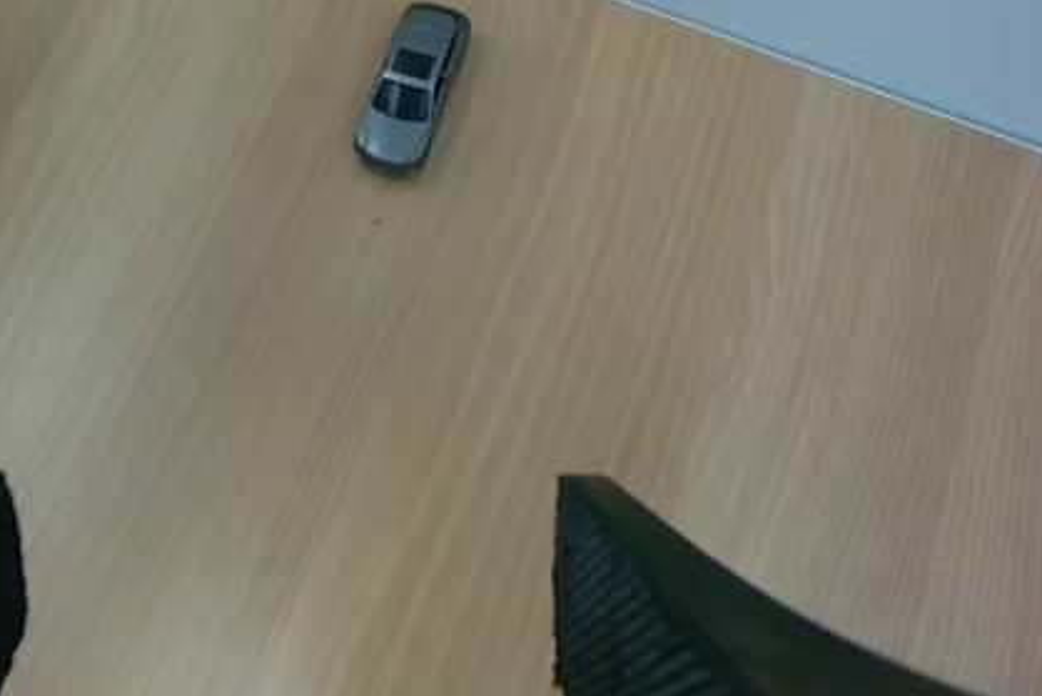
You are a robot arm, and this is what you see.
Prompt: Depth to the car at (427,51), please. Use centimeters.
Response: 34.4

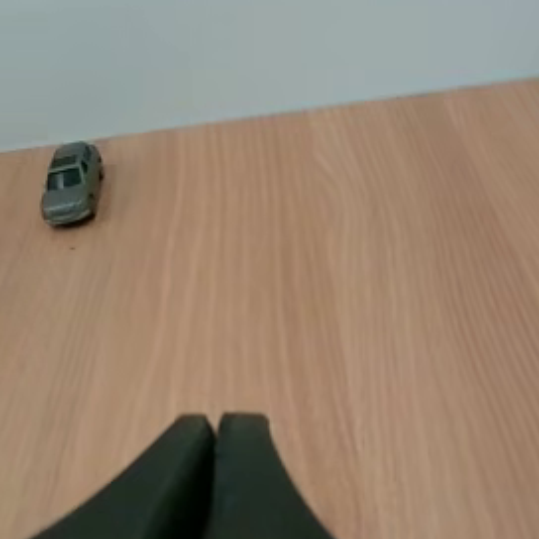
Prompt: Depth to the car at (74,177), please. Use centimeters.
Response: 41.2

